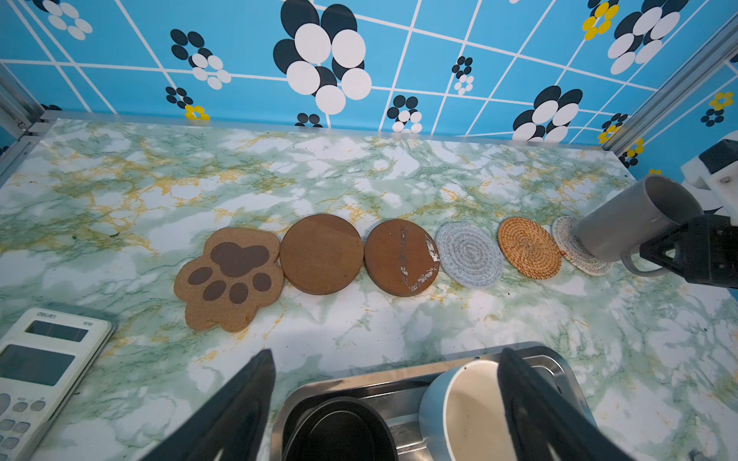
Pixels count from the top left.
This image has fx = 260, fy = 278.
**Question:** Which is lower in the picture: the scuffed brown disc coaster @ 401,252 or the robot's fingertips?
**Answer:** The robot's fingertips.

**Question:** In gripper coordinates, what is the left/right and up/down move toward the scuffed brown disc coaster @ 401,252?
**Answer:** Right: 2.7 cm / down: 12.2 cm.

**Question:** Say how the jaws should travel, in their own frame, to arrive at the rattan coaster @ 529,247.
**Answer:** Right: 23.9 cm / down: 14.8 cm / forward: 29.1 cm.

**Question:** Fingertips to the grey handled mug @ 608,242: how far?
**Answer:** 44.7 cm.

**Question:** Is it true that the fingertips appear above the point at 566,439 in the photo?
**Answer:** Yes.

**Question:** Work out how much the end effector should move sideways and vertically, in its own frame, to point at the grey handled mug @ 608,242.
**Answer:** Right: 34.0 cm / down: 12.3 cm.

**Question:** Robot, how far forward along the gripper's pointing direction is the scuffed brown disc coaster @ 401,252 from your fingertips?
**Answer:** 24.4 cm.

